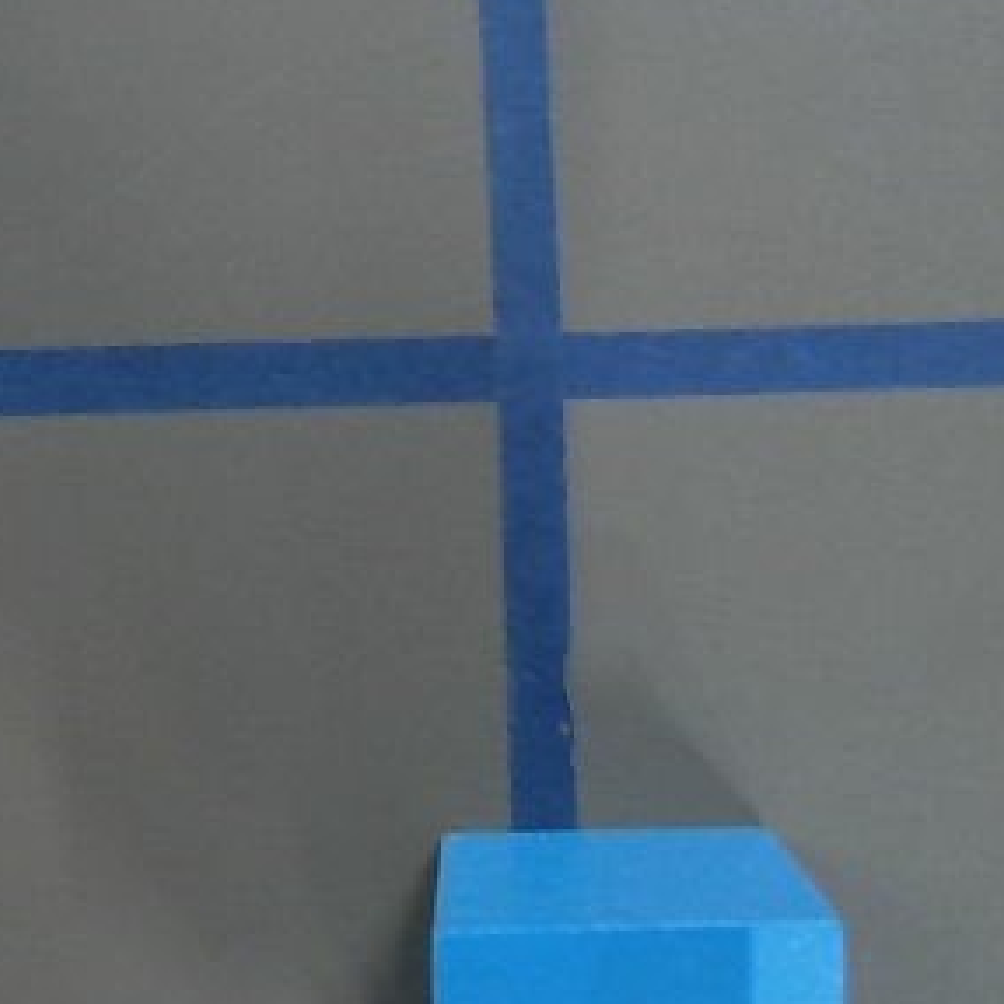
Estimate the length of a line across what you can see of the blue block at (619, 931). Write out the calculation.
Actual span ≈ 4.9 cm
Edge pixels: (433, 935), (842, 927)
Apparent span = √((842 − 433)² + (935 − 927)²) = 409 px
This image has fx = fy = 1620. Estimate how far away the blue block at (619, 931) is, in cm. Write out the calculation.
Distance = focal length × actual span / apparent span = 1620 × 4.9 / 409 = 19.4 cm
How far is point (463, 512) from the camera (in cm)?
24.4
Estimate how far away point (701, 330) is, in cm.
24.5
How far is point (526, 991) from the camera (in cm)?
19.2
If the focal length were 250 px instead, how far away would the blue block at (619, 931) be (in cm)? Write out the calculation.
Distance = focal length × actual span / apparent span = 250 × 4.9 / 409 = 3.0 cm
